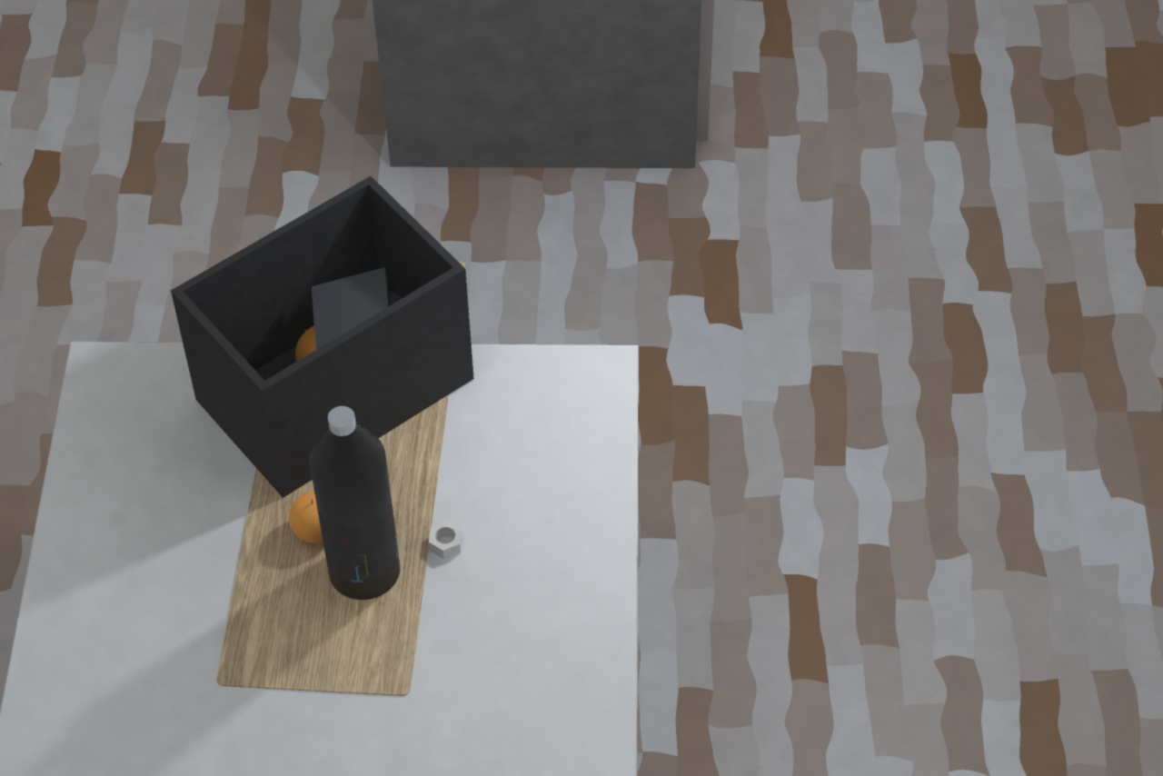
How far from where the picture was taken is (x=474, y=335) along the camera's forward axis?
13.322 feet

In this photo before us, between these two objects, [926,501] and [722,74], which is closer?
[926,501]

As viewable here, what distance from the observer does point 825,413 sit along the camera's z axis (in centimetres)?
395.0

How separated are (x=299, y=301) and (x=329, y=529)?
40.3cm

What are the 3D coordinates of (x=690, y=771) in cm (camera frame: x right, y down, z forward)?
(16.2, 57.2, 354.4)

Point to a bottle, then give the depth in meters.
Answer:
(354, 508), 2.722 meters

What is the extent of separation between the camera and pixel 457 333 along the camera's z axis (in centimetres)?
298.8

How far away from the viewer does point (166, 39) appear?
177.65 inches

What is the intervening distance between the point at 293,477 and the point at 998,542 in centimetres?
132.8

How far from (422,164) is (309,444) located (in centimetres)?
144.3

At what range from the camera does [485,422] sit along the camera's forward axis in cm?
304.0

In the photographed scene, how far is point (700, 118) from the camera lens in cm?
428.3

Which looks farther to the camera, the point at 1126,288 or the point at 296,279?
the point at 1126,288

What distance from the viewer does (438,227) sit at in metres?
4.212

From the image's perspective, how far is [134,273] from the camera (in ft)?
13.629

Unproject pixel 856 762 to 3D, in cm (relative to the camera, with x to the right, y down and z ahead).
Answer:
(41.1, 56.1, 354.9)

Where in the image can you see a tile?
(348, 303)

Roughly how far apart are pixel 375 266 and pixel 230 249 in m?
1.129

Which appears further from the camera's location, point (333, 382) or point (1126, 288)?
point (1126, 288)
